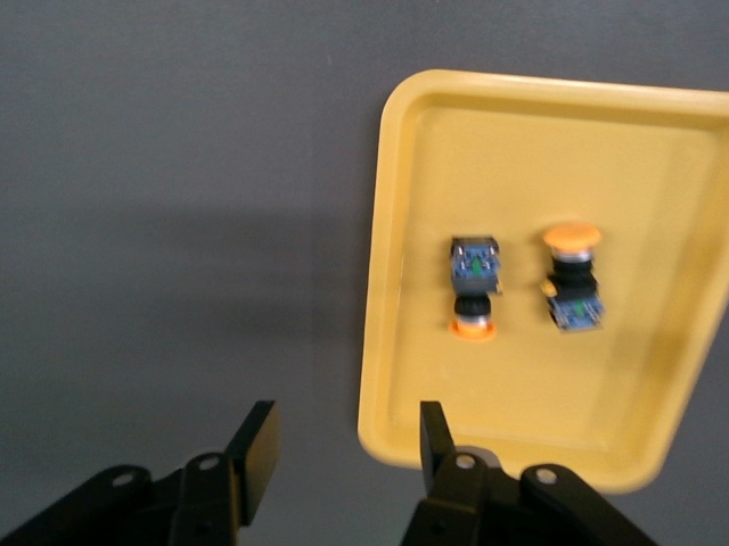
lens-to-point at 395,377 distance: 41 cm
lens-to-point at 457,319 distance: 36 cm
lens-to-point at 529,433 distance: 41 cm
lens-to-point at 289,356 distance: 41 cm
lens-to-point at 97,499 distance: 10 cm
lens-to-point at 46,89 distance: 35 cm
measured distance the point at 395,377 to the point at 457,319: 9 cm
measured depth of the point at 64,357: 44 cm
